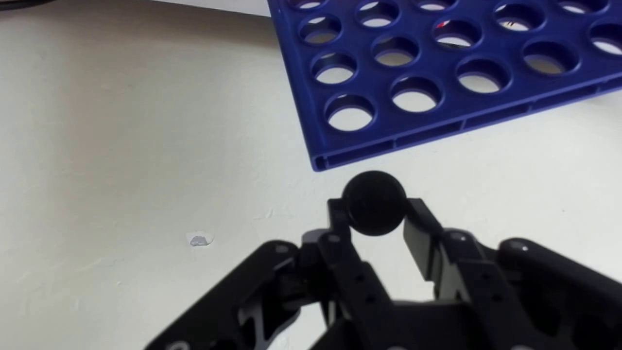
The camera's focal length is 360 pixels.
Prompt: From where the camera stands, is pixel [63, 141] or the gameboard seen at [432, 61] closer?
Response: The gameboard seen at [432, 61] is the nearer one.

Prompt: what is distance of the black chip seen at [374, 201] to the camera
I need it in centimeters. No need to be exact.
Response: It's 16 cm away.

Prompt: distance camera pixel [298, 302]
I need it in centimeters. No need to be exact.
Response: Roughly 12 cm from the viewpoint.

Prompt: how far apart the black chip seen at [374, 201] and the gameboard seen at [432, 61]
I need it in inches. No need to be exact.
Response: Somewhere around 3 in.

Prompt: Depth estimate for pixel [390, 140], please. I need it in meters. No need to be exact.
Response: It's roughly 0.18 m from the lens.

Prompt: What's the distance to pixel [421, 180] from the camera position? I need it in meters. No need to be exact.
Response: Estimated at 0.43 m.

